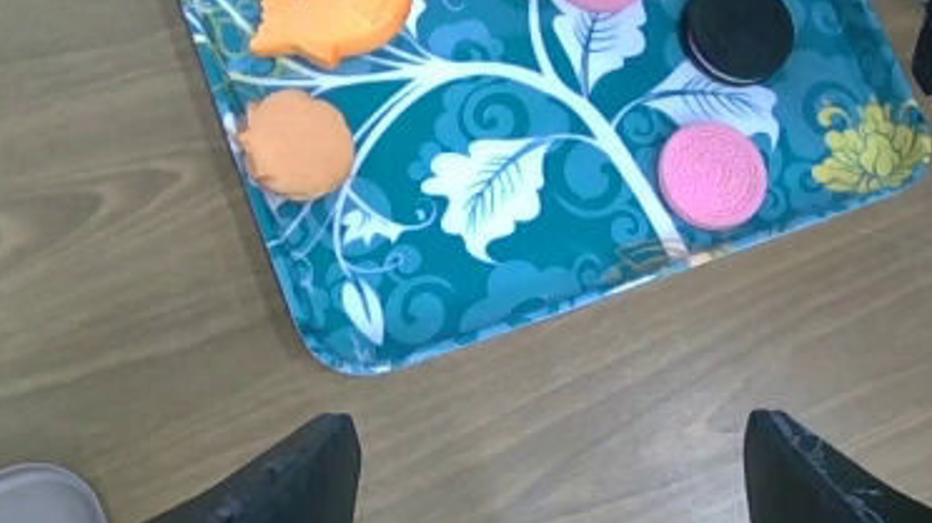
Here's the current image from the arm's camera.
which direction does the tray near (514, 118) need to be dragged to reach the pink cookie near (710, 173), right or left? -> right
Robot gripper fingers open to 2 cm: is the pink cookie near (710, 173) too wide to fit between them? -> yes
